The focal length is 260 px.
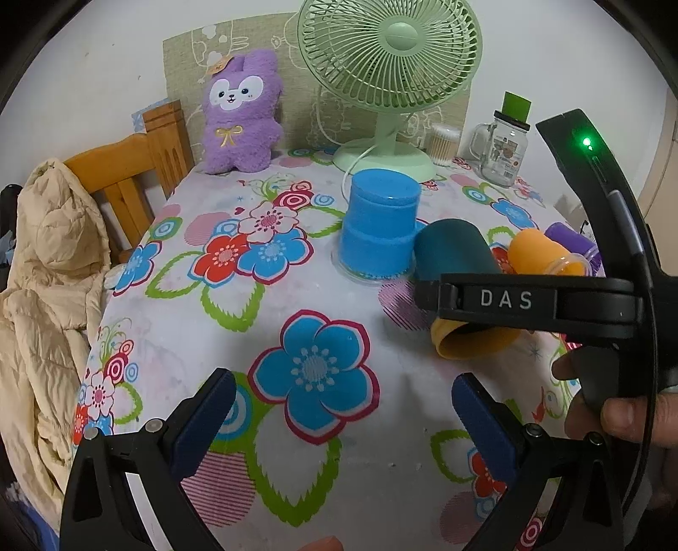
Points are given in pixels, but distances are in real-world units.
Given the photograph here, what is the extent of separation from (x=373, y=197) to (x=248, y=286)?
12.6cm

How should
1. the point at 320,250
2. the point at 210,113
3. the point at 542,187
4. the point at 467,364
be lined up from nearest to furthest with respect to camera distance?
the point at 467,364
the point at 320,250
the point at 210,113
the point at 542,187

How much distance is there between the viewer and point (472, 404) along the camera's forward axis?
0.290 feet

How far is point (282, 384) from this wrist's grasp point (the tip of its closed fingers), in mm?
55

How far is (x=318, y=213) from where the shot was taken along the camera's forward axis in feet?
0.946

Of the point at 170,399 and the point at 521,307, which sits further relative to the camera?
the point at 170,399

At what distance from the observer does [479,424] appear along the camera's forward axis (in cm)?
8.0

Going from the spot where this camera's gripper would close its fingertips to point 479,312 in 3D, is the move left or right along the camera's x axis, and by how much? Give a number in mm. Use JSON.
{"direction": "right", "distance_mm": 55}

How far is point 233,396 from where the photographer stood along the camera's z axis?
10.6cm

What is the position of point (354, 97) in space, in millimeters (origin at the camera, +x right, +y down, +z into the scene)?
(15, -239, 246)

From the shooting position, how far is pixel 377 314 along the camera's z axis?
201 mm

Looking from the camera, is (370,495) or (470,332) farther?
(470,332)

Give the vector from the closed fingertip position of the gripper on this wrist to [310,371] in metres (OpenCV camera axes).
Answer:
(-0.021, 0.016, 0.038)

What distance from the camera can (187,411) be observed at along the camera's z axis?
0.074 meters

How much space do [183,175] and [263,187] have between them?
0.219 metres

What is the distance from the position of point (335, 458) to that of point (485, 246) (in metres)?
0.183

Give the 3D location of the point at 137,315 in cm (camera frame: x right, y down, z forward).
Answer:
(-18.9, 1.8, 18.6)

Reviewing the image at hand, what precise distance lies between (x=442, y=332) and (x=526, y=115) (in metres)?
0.462

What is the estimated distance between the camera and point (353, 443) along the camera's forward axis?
13.9 cm

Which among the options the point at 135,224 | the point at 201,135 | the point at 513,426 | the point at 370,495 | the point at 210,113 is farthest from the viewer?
the point at 135,224

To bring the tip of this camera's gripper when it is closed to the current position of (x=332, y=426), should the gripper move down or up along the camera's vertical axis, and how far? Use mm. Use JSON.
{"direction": "down", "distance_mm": 45}

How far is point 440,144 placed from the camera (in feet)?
1.307

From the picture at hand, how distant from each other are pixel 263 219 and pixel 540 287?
27.4 cm

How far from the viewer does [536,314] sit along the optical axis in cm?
7.1

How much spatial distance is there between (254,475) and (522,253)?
28.4cm

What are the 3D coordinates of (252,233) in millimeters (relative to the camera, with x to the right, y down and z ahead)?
(-95, -66, 261)

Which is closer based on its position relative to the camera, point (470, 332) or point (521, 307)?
point (521, 307)
